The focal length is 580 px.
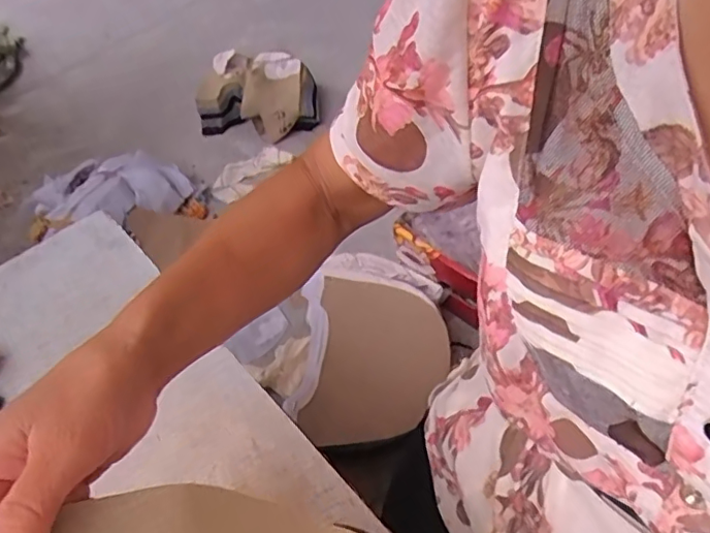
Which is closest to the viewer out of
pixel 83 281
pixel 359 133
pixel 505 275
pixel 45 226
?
pixel 505 275

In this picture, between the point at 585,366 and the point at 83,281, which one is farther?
the point at 83,281

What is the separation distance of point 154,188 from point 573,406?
1008mm

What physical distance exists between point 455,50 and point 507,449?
0.275 metres

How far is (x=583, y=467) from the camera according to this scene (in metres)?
0.335

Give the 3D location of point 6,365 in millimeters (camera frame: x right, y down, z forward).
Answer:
(-292, 83, 472)

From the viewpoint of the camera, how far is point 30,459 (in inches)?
8.28

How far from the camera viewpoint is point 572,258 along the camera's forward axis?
24.6 centimetres

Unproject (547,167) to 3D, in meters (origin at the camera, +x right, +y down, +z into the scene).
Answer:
(0.077, -0.040, 0.240)

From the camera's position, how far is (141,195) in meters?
1.113

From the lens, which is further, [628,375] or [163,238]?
[163,238]

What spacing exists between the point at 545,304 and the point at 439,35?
0.125 meters

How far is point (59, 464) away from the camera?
0.210 metres

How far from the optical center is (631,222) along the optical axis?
23.1cm

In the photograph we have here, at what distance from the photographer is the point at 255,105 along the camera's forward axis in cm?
129.1

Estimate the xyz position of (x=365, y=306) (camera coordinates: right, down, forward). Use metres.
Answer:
(0.016, 0.060, 0.880)

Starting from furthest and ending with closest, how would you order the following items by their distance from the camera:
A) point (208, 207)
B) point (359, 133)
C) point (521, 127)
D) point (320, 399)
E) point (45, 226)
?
point (208, 207) > point (45, 226) > point (320, 399) > point (359, 133) > point (521, 127)

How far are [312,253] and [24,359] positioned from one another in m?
0.274

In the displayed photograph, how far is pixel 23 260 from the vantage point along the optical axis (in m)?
0.565

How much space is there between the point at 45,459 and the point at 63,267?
0.387m

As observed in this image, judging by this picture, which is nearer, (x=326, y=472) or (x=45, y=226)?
(x=326, y=472)

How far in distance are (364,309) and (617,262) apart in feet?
2.137

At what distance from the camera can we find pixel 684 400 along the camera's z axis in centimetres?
24.4
